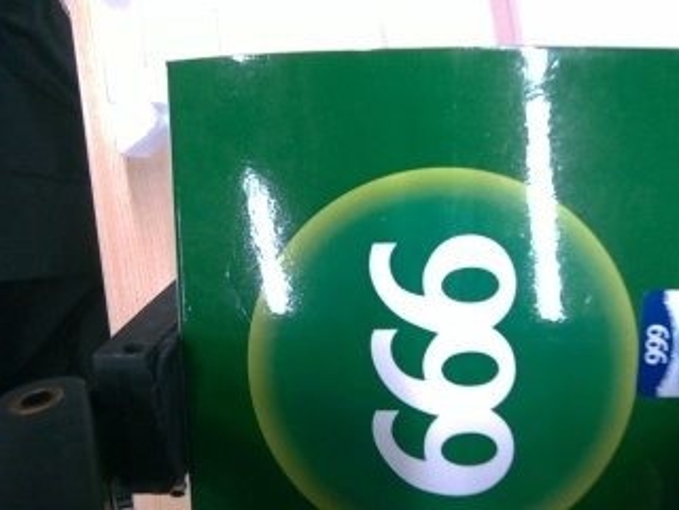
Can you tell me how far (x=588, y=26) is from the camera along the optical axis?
285 mm

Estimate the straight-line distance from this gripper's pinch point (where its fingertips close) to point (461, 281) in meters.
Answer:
0.046

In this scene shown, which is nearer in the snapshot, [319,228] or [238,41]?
[319,228]

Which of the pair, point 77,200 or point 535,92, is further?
point 77,200

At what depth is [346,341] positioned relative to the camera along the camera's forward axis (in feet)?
0.222

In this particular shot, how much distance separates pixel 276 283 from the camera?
68 mm

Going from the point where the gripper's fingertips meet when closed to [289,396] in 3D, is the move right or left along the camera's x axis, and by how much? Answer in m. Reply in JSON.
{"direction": "left", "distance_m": 0.026}

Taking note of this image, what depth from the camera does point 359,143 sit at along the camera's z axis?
65 mm

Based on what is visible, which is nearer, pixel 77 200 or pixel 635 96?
pixel 635 96

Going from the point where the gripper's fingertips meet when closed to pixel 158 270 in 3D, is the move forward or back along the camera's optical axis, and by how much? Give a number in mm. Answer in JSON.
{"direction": "forward", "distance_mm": 140}

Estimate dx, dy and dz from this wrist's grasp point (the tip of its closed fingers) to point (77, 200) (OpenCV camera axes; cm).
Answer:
(-16.8, -3.8, 16.6)

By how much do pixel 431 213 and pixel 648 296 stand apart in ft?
0.112

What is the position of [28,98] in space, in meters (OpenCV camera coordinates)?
(-0.171, -0.086, 0.269)

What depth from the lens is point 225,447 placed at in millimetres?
73

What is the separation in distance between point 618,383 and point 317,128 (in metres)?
0.058

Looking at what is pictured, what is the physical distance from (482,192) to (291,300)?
0.103ft

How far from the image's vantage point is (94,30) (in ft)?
0.859

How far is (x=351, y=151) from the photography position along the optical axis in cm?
6.5

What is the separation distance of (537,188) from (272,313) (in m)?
0.042

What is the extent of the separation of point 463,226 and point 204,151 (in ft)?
0.126

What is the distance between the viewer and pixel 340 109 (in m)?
0.065

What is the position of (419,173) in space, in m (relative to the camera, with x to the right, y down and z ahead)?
(0.011, -0.012, 0.064)

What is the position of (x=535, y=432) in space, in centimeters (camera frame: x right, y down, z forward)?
(2.9, 2.7, 6.7)

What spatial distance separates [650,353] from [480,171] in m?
0.037

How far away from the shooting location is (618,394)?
65 millimetres
